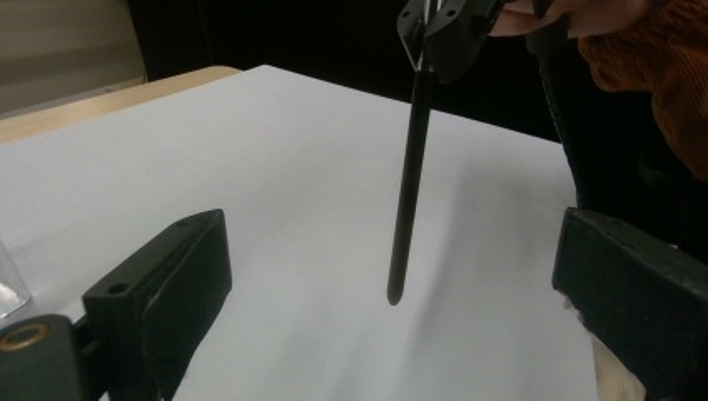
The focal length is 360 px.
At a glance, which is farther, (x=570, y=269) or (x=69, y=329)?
(x=570, y=269)

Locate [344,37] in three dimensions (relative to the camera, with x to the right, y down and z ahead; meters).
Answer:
(-0.029, -0.472, 1.045)

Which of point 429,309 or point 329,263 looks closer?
point 429,309

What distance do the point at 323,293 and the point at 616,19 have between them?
239 mm

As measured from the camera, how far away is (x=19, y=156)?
1.033 ft

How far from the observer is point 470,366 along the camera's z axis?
20.5cm

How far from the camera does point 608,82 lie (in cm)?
23.9

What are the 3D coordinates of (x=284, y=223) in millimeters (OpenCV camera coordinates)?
(-56, 18, 289)

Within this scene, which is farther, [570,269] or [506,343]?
[506,343]

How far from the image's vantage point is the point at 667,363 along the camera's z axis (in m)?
0.062

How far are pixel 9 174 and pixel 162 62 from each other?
1.149 meters

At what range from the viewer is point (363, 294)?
239 mm

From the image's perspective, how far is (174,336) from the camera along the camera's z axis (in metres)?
0.067

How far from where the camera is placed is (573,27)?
204mm

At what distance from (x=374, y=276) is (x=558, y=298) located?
0.132 metres

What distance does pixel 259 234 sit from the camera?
0.274m

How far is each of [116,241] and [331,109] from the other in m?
0.319
